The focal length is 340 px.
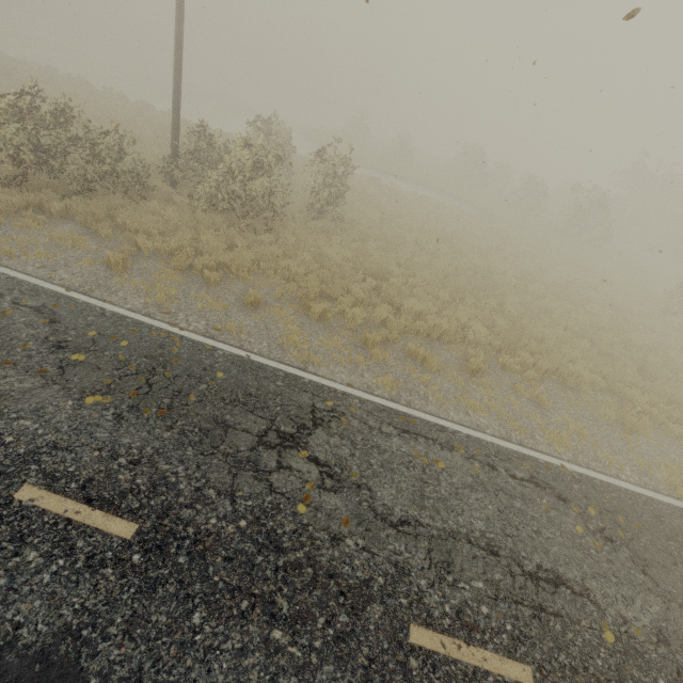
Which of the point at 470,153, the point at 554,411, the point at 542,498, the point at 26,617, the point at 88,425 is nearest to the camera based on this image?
the point at 26,617

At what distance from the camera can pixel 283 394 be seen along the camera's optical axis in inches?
254

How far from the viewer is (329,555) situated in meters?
4.45

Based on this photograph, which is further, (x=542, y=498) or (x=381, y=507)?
(x=542, y=498)

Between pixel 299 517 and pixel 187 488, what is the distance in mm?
1579

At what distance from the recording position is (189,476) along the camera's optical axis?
478cm

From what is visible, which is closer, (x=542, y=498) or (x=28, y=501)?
(x=28, y=501)

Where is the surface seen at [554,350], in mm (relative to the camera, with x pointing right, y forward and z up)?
(6040, 9688, -257)

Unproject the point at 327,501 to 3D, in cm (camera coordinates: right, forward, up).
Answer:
(-21, 500, -234)

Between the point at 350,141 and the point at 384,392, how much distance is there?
31026 mm

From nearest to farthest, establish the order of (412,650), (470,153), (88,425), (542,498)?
(412,650)
(88,425)
(542,498)
(470,153)

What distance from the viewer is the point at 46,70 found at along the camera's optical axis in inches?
933

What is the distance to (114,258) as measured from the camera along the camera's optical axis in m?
8.29

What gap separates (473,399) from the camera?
25.5ft

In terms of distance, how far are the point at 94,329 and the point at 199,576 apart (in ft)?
16.4

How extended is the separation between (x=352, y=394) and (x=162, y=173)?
37.4 feet

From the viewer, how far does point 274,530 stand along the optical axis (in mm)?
4512

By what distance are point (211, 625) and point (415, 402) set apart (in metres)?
5.10

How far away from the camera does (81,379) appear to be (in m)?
5.57

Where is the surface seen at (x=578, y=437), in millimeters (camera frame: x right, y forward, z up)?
(5514, 7930, -2218)

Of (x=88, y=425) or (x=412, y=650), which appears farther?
(x=88, y=425)

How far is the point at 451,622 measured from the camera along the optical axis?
420 cm

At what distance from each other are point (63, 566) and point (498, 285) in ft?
49.0
